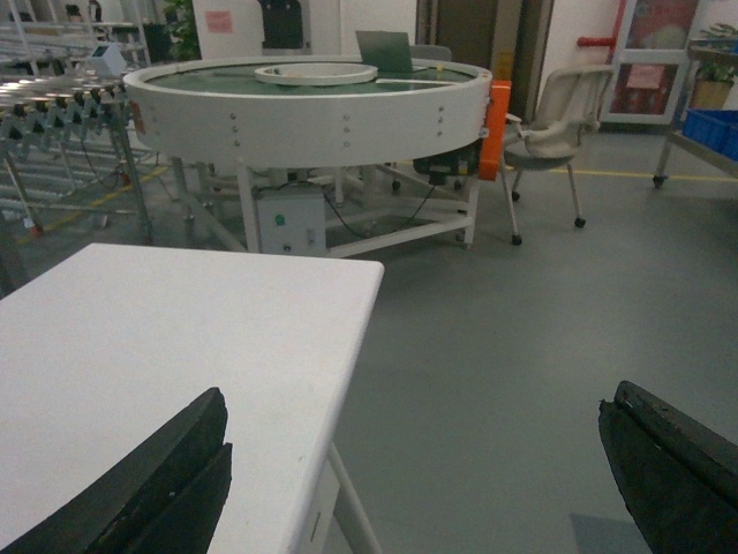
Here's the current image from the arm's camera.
i need the depth for the white table located at [174, 335]
(Unit: millimetres) Answer: 549
Verify: the spot at [564, 133] has smaller depth from the camera than the spot at [138, 403]. Return a boolean. Answer: false
Hey, which is nearer the camera, the spot at [360, 121] or the spot at [301, 278]? Answer: spot at [301, 278]
Does the spot at [670, 442] or the spot at [334, 376] sit farther from the camera? Answer: spot at [334, 376]
What is the distance between the spot at [138, 403] and the spot at [334, 376], measured point to point (millimetres)? Answer: 192
